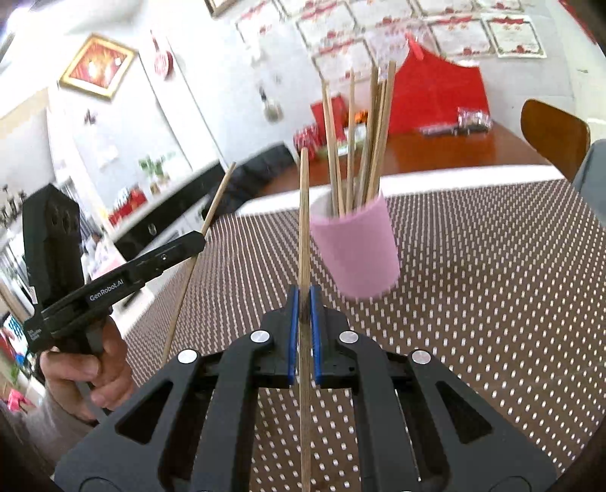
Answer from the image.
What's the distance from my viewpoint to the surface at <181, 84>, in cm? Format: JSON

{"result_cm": 116.3}

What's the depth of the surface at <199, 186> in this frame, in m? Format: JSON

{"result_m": 1.317}

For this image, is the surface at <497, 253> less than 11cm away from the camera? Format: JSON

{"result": false}

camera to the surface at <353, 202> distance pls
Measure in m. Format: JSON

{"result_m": 0.245}

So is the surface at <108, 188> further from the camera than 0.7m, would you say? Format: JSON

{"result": true}

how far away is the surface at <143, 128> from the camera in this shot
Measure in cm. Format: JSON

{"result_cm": 123.9}

